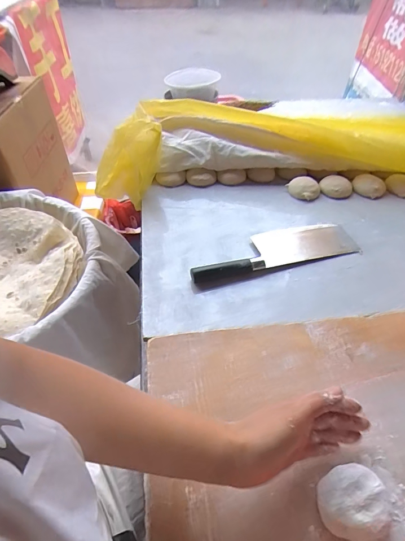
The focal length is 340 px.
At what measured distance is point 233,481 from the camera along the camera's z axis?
0.286 m

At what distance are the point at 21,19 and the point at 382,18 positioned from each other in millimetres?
1297

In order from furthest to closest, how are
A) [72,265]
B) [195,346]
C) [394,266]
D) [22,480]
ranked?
[72,265] > [394,266] > [195,346] > [22,480]

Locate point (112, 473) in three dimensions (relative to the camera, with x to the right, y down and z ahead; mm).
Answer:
(-111, 249, 414)

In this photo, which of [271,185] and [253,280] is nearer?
[253,280]

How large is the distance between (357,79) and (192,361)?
152.3cm

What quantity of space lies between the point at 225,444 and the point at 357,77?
1613mm

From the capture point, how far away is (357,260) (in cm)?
55.6

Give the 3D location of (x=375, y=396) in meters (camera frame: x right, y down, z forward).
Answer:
(0.203, 0.148, 0.394)

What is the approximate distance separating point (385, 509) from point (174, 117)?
707 millimetres

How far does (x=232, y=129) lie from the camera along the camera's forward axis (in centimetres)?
68.7

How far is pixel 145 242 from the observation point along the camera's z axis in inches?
22.72

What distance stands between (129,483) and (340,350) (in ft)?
1.039

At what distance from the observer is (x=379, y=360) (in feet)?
1.397

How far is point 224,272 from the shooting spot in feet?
1.705

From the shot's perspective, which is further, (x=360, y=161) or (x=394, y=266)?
(x=360, y=161)

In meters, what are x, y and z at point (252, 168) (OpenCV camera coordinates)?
(0.105, -0.213, 0.700)

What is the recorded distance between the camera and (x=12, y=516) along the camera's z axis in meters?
0.173

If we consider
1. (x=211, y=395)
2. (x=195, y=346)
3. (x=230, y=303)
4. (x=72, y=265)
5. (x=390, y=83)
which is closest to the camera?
(x=211, y=395)

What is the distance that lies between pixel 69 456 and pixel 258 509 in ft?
0.628

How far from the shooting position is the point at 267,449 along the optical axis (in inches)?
10.69

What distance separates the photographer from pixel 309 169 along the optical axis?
2.330 feet

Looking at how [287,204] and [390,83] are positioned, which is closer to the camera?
[287,204]
